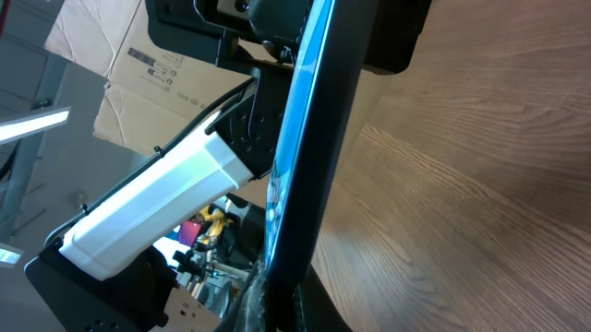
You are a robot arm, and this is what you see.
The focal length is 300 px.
The picture puts the spot at (509, 28) at a depth of 52 centimeters.
From the phone at (309, 130) to the spot at (185, 184) it is 21 centimeters.
Weighing the spot at (185, 253) against the phone at (309, 130) for camera distance, the nearer is the phone at (309, 130).
A string stretched from the spot at (333, 301) to the spot at (185, 253) would measure 217 centimeters.
The depth of the spot at (486, 39) is 56 centimeters.
When the spot at (185, 184) and the spot at (62, 205) are compared by distance to the camera, the closer is the spot at (185, 184).
The camera is separated from the spot at (146, 213) by 25 centimeters.
